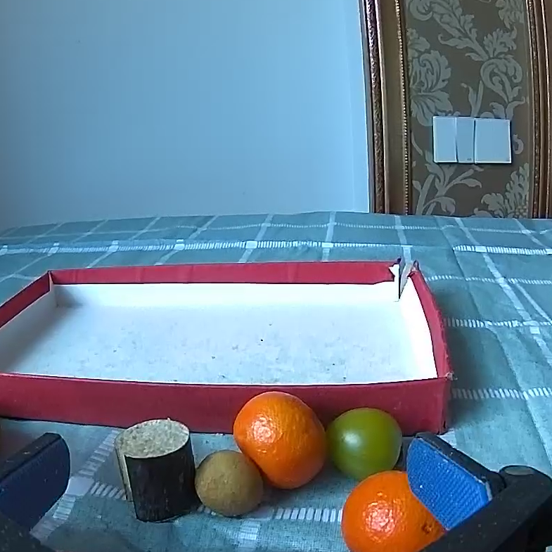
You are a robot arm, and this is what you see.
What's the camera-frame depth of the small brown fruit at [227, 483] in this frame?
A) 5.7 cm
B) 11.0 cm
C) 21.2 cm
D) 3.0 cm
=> C
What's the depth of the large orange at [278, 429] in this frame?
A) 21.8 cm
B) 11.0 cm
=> A
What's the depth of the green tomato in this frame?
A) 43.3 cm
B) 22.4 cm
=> B
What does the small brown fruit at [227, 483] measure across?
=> 2.9 cm
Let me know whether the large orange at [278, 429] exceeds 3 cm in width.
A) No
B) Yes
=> B
